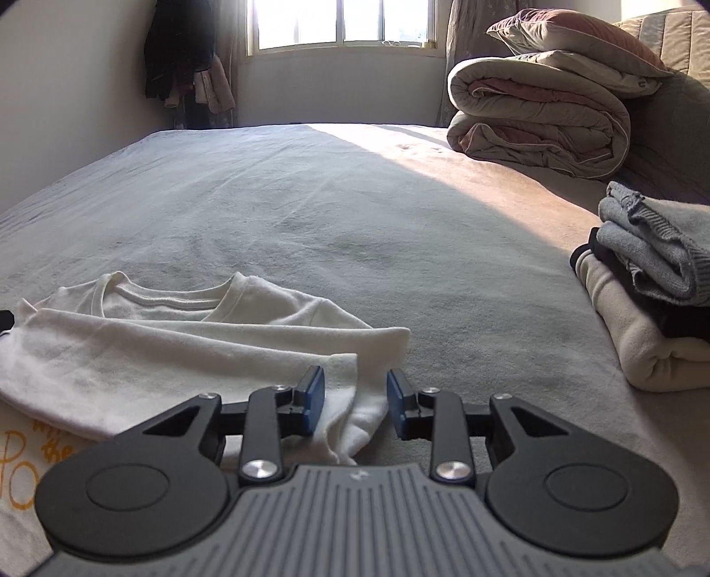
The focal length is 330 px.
Please verify whether the lens is less than 76 millimetres from the cream T-shirt at (186, 337).
(1) No
(2) Yes
Answer: (1)
Order the rolled duvet at (541, 116) and pixel (238, 96) by distance to the camera: which is closest?
(1) pixel (238, 96)
(2) the rolled duvet at (541, 116)
Answer: (2)
What distance is the grey bed at (310, 199) from the camera at?
(1) 437 millimetres
(2) 896 millimetres
Answer: (1)
Where along the depth axis is pixel (509, 318), counting from the camera?
(1) 1853 millimetres
(2) 230 millimetres
(3) 461 millimetres
(4) 924 millimetres
Answer: (2)
What distance separates pixel (194, 215) from the camera?
(1) 402 millimetres
(2) 776 millimetres
(3) 1498 millimetres
Answer: (1)
The rolled duvet at (541, 116) from the grey bed at (310, 199), distance?
(1) 82 millimetres
(2) 161 millimetres
(3) 318 millimetres
(4) 628 millimetres
Answer: (4)
